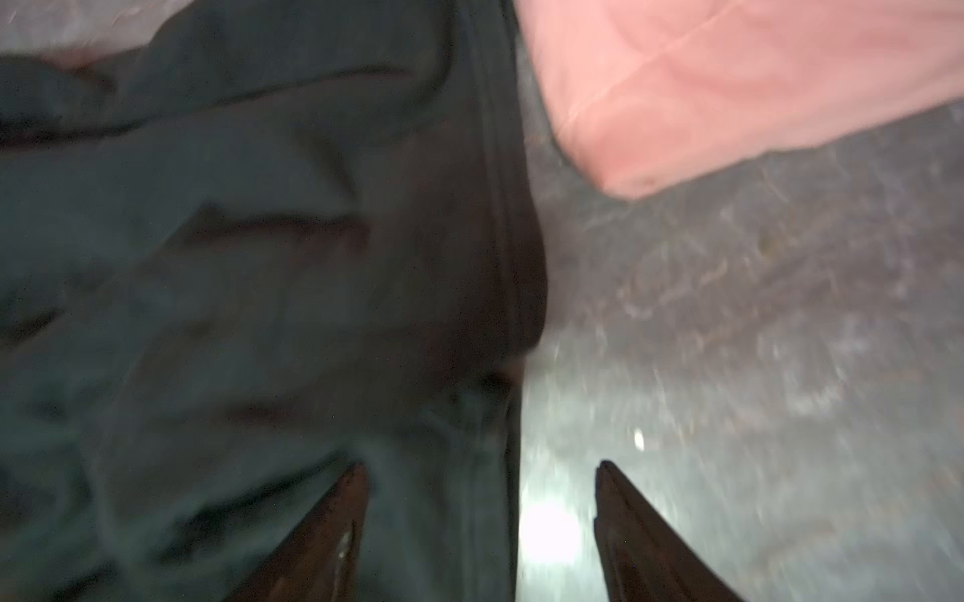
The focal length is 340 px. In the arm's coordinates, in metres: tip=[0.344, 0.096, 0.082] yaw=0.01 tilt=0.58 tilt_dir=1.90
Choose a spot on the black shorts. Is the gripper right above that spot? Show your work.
Black shorts: pixel (262, 262)
Where the gripper would land: (495, 427)
Error right in the picture ≈ -0.096 m
Error up in the picture ≈ 0.066 m
Picture right, in the arm's axes = (cos(yaw), sin(yaw)) = (cos(0.01), sin(0.01)) = (1.000, 0.010)
Picture up, in the arm's axes = (-sin(yaw), cos(yaw)) = (-0.010, 1.000)
Move = error right × picture right + error up × picture up = -0.096 × (1.000, 0.010) + 0.066 × (-0.010, 1.000) = (-0.097, 0.065) m
Target = tip + move = (0.344, 0.096) + (-0.097, 0.065) = (0.247, 0.161) m
Distance to move = √((-0.097)² + 0.065²) = 0.117 m
Lined up (within 0.02 m)? 0.117 ≥ 0.02, so no
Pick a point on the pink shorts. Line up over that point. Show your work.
Pink shorts: pixel (731, 79)
Where the gripper would land: (495, 427)
Error right in the picture ≈ 0.087 m
Error up in the picture ≈ 0.122 m
Picture right, in the arm's axes = (cos(yaw), sin(yaw)) = (cos(0.01), sin(0.01)) = (1.000, 0.010)
Picture up, in the arm's axes = (-sin(yaw), cos(yaw)) = (-0.010, 1.000)
Move = error right × picture right + error up × picture up = 0.087 × (1.000, 0.010) + 0.122 × (-0.010, 1.000) = (0.086, 0.123) m
Target = tip + move = (0.344, 0.096) + (0.086, 0.123) = (0.430, 0.219) m
Distance to move = √(0.086² + 0.123²) = 0.150 m
Lined up before the move (within 0.02 m)? 0.150 ≥ 0.02, so no
